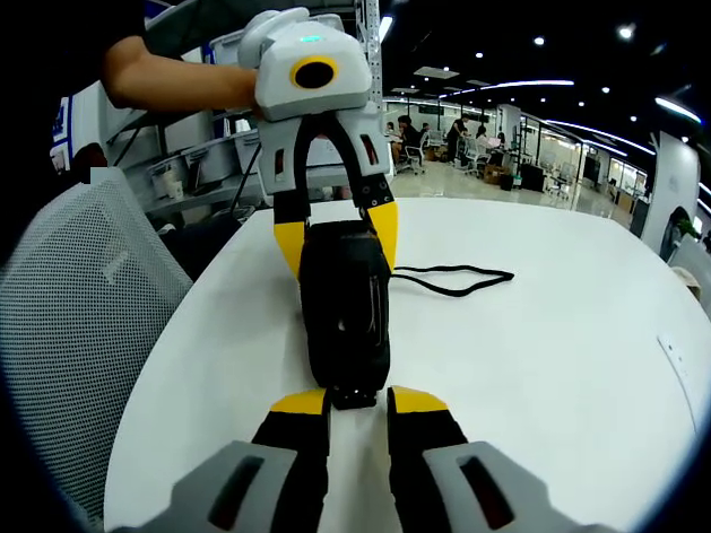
Operator: Which is closer: the spot at column 540, row 216, the spot at column 477, row 148? Answer in a sentence.
Robot: The nearer one is the spot at column 540, row 216.
Operator: Which is closer: the case at column 346, row 302, the spot at column 538, row 228? Answer in a sentence.
Robot: The nearer one is the case at column 346, row 302.
Operator: Which is closer: the spot at column 445, row 175, the spot at column 378, row 311? Answer in a sentence.
Robot: The nearer one is the spot at column 378, row 311.
Operator: Which is closer: the spot at column 441, row 462, the spot at column 404, row 333? Answer in a sentence.
Robot: The nearer one is the spot at column 441, row 462.
Operator: Quick check: how far is the spot at column 404, row 333 from the case at column 346, row 302? Tell me briefly.
Robot: approx 8.2cm
